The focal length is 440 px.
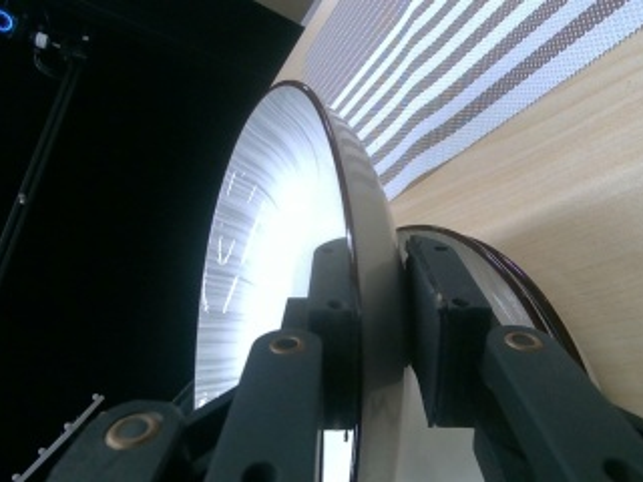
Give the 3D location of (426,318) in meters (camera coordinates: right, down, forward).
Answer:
(0.019, 0.014, 0.078)

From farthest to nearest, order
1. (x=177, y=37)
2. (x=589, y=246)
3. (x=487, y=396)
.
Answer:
(x=177, y=37)
(x=589, y=246)
(x=487, y=396)

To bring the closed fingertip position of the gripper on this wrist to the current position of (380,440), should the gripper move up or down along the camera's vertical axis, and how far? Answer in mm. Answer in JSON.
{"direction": "down", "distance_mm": 30}

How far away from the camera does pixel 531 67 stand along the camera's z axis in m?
0.198

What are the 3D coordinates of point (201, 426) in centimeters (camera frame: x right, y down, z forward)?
(-1.7, 2.7, 6.4)

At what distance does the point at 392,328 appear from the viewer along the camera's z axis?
0.280ft

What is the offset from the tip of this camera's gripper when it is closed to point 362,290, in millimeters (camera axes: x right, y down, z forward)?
(-6, 3, -30)

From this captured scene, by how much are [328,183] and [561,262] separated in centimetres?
9.8

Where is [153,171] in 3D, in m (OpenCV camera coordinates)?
(-0.556, -0.231, 1.476)

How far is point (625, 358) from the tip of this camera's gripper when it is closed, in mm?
90

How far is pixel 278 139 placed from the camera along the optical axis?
194 mm

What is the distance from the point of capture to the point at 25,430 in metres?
1.214

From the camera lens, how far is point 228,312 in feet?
0.770

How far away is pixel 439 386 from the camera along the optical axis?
0.074m

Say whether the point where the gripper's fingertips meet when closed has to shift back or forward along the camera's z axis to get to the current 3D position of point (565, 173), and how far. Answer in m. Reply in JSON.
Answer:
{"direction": "forward", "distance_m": 0.057}

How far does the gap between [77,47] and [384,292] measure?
5.404 feet

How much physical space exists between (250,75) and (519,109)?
1467 mm

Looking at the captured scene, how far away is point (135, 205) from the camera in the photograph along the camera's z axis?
143.5 centimetres

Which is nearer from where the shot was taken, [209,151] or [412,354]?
[412,354]

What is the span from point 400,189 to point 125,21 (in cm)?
148.4

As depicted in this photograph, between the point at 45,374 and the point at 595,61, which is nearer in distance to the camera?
the point at 595,61

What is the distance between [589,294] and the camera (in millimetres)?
148

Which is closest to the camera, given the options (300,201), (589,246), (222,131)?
(589,246)

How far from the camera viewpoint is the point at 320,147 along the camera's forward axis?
0.599 ft

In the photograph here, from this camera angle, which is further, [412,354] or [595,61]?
[595,61]

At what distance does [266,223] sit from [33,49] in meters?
1.529

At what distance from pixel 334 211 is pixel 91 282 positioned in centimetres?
134.9
